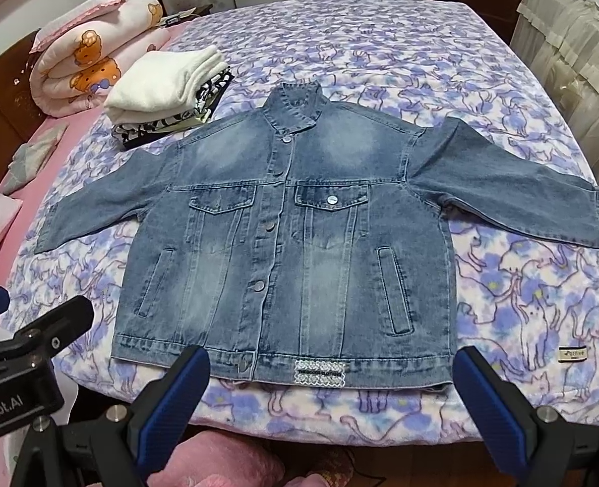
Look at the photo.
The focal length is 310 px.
Which is nearest the camera out of the surface at <503, 398> and the surface at <429, 39>? the surface at <503, 398>
So how far away from us is the surface at <393, 278> in this picture? about 421 millimeters
Estimate the camera's range to the surface at <270, 419>. about 362 millimeters
what depth is the surface at <268, 184> at about 545 millimeters
What is the distance between the surface at <337, 77> and the surface at <268, 184>, measured point to point? about 385 millimeters
What's the depth of the surface at <302, 399> in this frame? about 365 millimeters
How distant is the surface at <429, 39> from the surface at <270, 419>? about 1130 millimeters
Estimate depth: the surface at <337, 77>. about 706 millimeters
